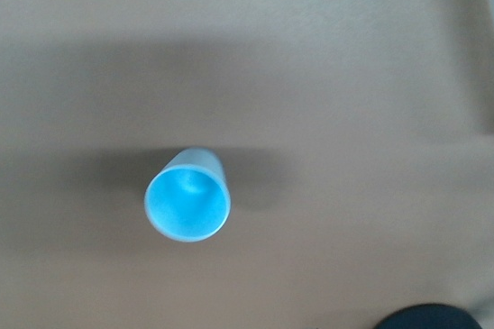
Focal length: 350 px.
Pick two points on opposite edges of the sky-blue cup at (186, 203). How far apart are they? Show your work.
Physical span ≈ 8.6 cm
Edge pixels: (159, 231), (222, 167)
Apparent span = √((222 − 159)² + (231 − 167)²) = 90 px
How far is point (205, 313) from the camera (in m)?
0.488
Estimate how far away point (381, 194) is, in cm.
39.2
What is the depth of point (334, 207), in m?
0.403
